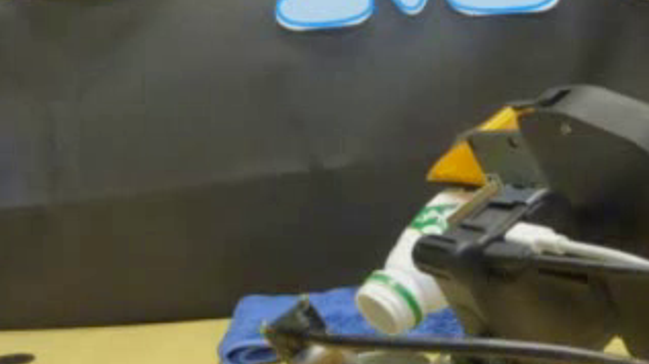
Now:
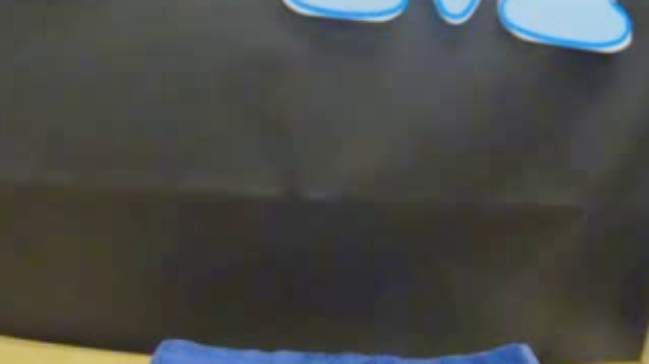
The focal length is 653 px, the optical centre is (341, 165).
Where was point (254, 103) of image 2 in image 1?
[276, 103]
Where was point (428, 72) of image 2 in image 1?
[402, 55]
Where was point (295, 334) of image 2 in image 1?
[348, 277]
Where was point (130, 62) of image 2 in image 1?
[174, 90]
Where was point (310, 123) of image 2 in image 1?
[321, 111]
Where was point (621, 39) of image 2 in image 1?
out of view
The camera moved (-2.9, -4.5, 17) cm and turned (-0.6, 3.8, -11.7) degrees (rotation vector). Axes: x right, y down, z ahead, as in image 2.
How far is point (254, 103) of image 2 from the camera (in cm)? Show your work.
Match in image 1: (276, 103)
Lens distortion: too large to triangulate
Depth ≈ 58.1 cm
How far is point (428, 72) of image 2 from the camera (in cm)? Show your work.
Match in image 1: (402, 55)
Lens distortion: too large to triangulate
Depth ≈ 60.4 cm
